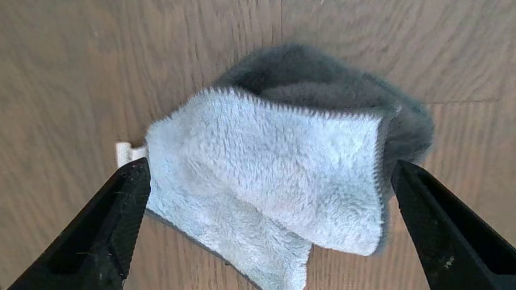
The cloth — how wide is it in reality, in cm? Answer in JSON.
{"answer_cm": 16.3}
